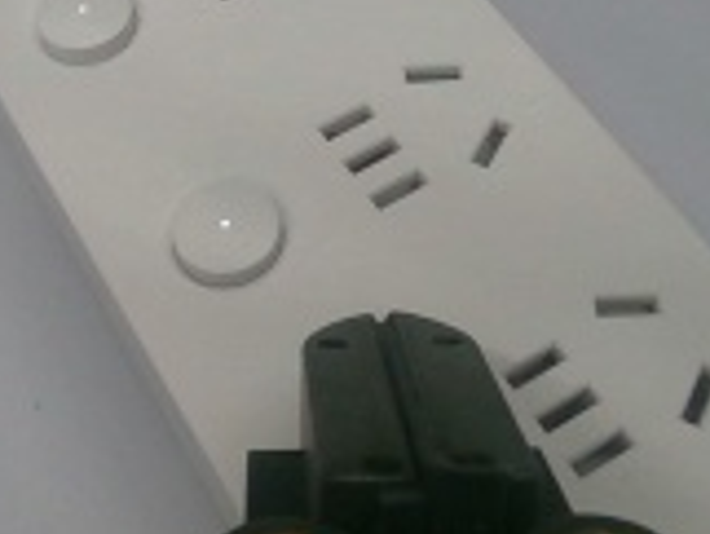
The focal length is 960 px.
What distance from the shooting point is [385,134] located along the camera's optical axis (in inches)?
5.27

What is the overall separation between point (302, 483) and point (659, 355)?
56mm

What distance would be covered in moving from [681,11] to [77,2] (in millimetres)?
111

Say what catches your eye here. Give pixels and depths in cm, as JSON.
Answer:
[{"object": "round button", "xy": [227, 227], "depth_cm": 12.5}]

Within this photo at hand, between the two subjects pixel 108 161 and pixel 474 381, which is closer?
pixel 474 381

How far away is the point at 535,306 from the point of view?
0.402ft

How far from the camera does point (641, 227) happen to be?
0.420 ft

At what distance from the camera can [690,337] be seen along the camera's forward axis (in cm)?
12.1

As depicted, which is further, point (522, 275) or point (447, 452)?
point (522, 275)

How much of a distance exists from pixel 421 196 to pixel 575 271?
22mm

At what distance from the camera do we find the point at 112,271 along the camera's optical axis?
0.406 feet

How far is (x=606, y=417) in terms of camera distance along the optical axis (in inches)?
4.56

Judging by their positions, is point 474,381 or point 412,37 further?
point 412,37

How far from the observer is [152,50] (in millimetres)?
140

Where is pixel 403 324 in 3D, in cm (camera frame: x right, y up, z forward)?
(0.5, -0.6, 9.8)

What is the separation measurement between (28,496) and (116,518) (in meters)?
0.014

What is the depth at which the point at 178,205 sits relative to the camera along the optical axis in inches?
5.04

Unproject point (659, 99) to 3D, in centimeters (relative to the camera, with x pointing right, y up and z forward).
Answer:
(5.3, 2.9, 17.7)
